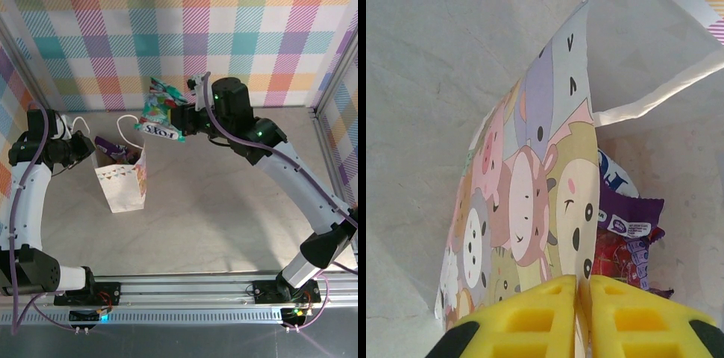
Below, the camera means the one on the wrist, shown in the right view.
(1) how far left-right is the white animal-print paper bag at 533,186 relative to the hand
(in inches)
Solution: Left: 0.8 inches.
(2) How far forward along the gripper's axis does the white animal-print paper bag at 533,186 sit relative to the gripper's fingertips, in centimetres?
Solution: 4.2 centimetres.
